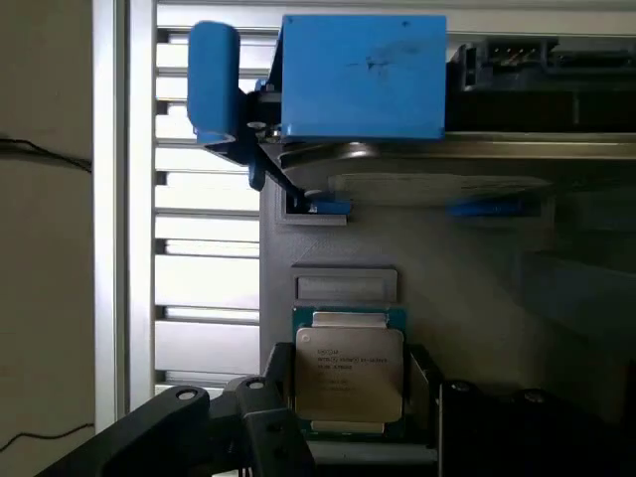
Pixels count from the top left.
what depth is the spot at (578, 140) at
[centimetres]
6 cm, roughly.
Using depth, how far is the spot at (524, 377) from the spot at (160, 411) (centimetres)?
Estimated: 20 cm.
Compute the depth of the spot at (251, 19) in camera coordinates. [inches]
Approximately 8 in.
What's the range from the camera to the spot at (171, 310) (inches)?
Around 9 in.
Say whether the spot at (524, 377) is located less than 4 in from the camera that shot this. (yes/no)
No
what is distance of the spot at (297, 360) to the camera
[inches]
6 in or so.
